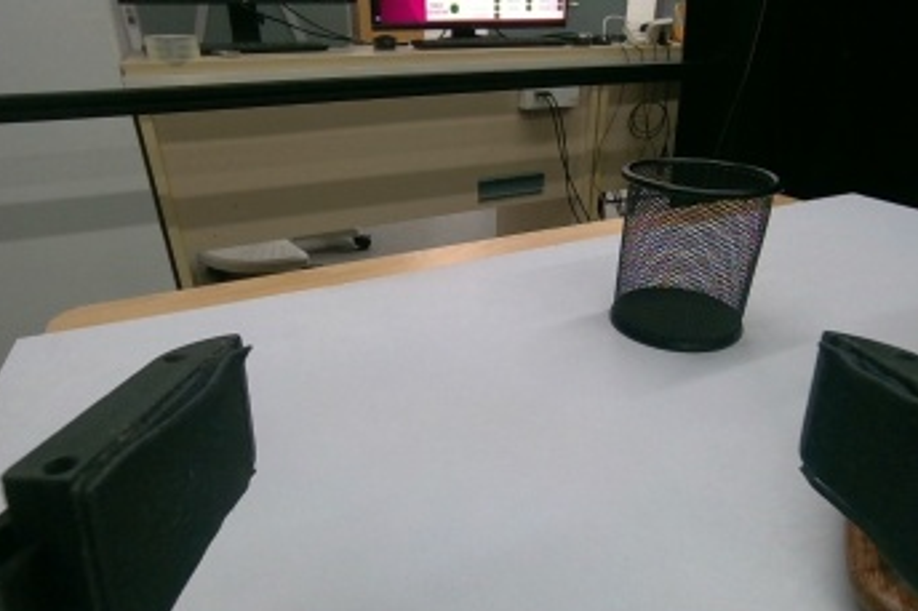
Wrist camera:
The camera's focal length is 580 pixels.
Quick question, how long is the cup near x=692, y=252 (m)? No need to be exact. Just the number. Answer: 0.13
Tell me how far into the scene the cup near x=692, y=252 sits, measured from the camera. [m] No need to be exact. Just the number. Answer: 0.32
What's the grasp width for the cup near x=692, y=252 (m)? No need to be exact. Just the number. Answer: 0.08
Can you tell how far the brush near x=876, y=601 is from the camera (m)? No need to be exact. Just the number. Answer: 0.18
